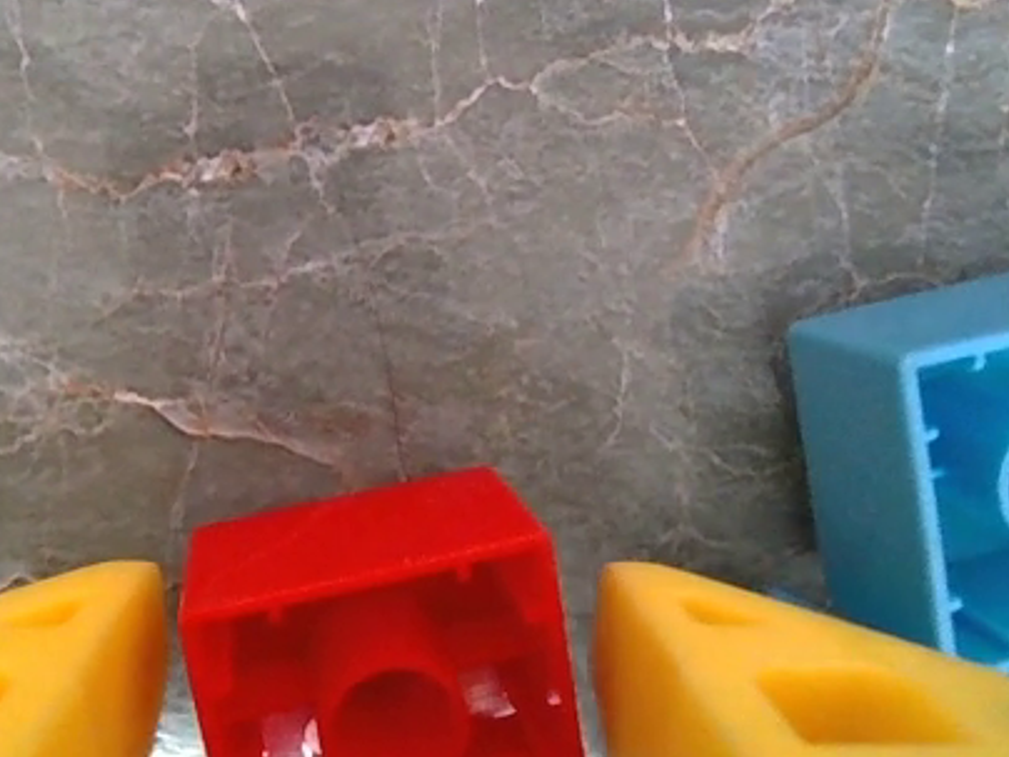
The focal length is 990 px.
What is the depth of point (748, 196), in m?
0.107
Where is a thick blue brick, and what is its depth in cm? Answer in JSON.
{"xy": [985, 418], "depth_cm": 9.0}
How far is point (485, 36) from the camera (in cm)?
10.2
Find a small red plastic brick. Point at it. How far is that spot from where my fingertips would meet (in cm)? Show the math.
Where the fingertips would meet: pixel (377, 608), depth ≈ 9.4 cm
Small red plastic brick: pixel (373, 635), depth ≈ 8.2 cm
Ahead = object depth − fingertip depth = 8.2 − 9.4 = -1.2 cm
Right of the fingertips ≈ 0.0 cm
Down from the fingertips ≈ -0.2 cm
Straight-line distance = √(ahead² + right² + down²) = √((-1.2)² + 0.0² + (-0.2)²) = 1.2 cm
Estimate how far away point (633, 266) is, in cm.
10.6
